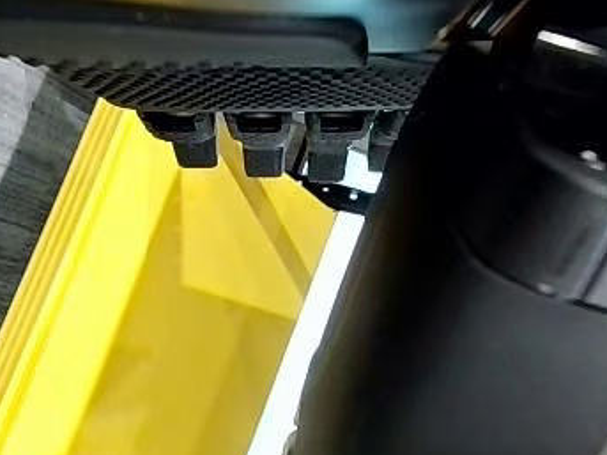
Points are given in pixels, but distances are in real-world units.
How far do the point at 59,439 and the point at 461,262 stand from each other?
606 millimetres

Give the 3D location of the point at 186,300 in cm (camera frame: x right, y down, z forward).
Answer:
(-14.2, 8.8, 65.1)

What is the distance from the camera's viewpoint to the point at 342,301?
7.3 centimetres

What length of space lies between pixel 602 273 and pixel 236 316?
2.330 feet

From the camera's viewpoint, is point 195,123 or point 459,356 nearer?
point 459,356

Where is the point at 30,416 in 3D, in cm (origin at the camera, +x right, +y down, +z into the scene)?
(-26.3, 18.3, 52.1)

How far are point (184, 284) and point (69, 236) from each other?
173 mm

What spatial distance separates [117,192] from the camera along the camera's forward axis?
20.78 inches

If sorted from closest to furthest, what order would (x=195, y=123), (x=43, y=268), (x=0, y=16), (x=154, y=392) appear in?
(x=0, y=16)
(x=195, y=123)
(x=43, y=268)
(x=154, y=392)

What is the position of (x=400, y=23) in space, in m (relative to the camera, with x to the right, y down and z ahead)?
(0.011, -0.022, 0.057)

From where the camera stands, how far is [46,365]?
0.52 meters

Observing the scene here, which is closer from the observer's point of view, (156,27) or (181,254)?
(156,27)

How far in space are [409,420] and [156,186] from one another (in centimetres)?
52.8

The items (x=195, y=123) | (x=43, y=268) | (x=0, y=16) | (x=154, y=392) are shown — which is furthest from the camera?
(x=154, y=392)

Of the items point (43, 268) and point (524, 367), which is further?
point (43, 268)

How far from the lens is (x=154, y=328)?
2.039 feet

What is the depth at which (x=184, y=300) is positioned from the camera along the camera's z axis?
2.127ft

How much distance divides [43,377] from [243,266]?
0.916 ft

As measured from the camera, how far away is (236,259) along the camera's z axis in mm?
705

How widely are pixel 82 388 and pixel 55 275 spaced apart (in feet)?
0.46

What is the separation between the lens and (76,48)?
63mm

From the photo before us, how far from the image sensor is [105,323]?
0.56 metres

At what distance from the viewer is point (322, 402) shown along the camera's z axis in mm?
77
